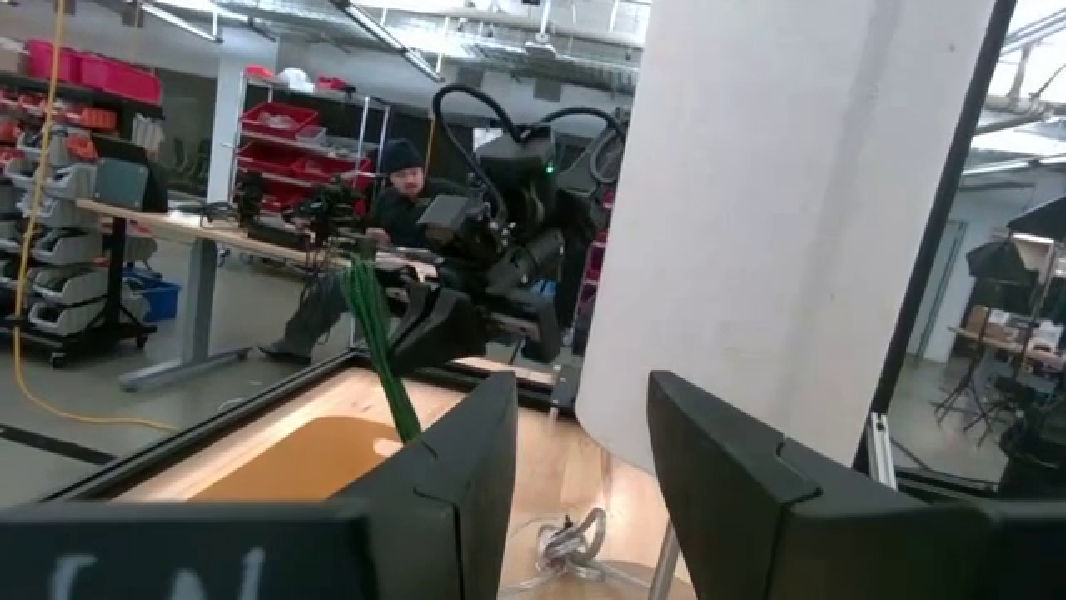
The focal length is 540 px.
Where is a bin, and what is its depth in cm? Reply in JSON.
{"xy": [317, 459], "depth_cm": 43.9}
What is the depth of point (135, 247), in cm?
282.4
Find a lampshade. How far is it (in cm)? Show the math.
Pixel: (783, 234)
Endpoints: (616, 197), (916, 254)
Span in the image = sqrt((916 - 616)**2 + (254 - 197)**2) = 305 px
Actual span ~ 13.9 cm
Depth = focal length * actual span / span in the image = 540 * 13.9 / 305 = 24.6 cm
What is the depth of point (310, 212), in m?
2.309
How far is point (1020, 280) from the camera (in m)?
3.759
